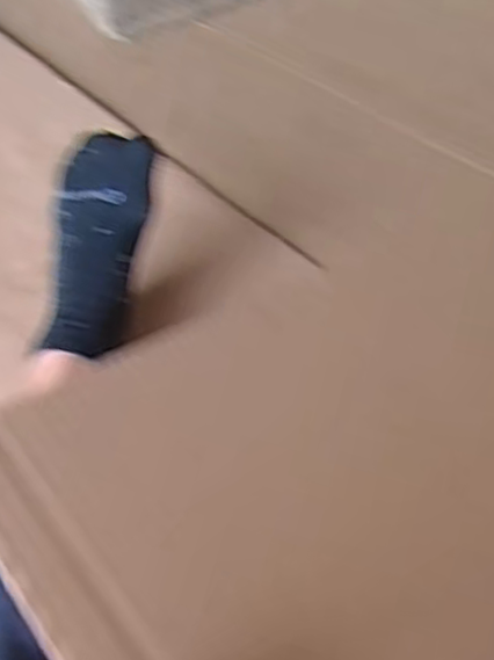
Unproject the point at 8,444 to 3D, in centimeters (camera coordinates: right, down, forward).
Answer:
(-11.8, 5.6, 40.0)

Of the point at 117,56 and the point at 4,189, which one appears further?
the point at 117,56

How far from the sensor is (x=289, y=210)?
30.01 inches

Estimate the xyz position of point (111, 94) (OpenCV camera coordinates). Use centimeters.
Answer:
(-15.8, -27.5, 92.7)

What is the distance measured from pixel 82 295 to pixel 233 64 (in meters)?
0.469

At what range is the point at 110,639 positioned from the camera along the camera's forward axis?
0.340 metres

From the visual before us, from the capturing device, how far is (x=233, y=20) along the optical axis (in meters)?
0.987

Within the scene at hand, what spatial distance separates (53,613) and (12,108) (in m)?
0.679

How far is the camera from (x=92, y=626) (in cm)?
34.2

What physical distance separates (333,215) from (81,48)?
16.49 inches

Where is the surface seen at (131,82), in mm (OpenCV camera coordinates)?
(-137, -293, 940)

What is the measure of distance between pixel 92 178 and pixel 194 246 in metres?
0.140

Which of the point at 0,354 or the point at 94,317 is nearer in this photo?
the point at 94,317

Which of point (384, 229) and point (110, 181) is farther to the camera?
point (384, 229)

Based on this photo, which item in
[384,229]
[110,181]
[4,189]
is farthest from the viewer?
[4,189]

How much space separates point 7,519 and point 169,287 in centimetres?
35.1

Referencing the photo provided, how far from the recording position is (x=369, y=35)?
1006 mm

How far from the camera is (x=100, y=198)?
621mm

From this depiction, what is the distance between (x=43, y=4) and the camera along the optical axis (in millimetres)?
991

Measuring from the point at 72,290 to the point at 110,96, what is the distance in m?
0.381

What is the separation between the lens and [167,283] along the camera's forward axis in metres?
0.694

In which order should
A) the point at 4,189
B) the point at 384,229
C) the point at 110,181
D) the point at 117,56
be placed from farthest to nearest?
the point at 117,56
the point at 4,189
the point at 384,229
the point at 110,181

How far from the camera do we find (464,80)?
0.977 meters
